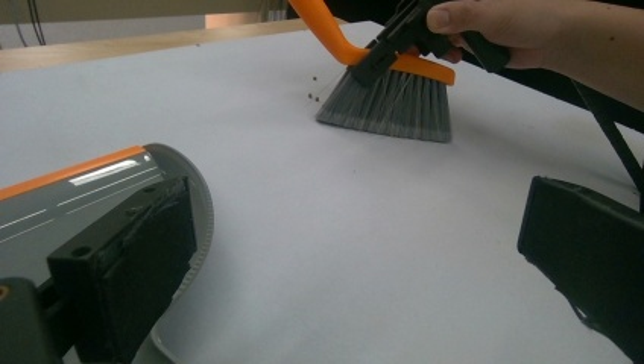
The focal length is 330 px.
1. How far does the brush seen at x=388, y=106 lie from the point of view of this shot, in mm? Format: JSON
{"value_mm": 330}
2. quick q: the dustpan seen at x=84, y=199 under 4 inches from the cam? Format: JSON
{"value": false}
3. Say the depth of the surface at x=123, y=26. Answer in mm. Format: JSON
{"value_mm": 1329}
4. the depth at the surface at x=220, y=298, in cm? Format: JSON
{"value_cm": 17.4}
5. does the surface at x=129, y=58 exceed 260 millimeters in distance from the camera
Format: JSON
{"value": true}
